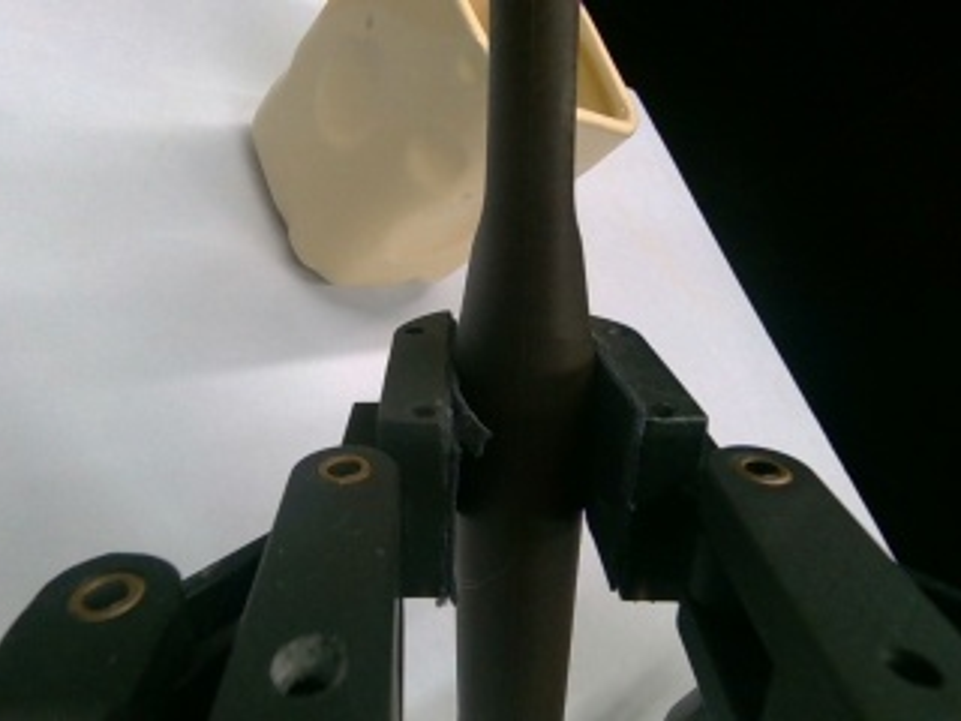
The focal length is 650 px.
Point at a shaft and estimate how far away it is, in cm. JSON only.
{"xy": [527, 392], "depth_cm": 8.7}
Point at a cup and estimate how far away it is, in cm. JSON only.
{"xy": [388, 166], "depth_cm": 19.8}
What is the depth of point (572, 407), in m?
0.089
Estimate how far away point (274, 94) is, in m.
0.234
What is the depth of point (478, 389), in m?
0.089
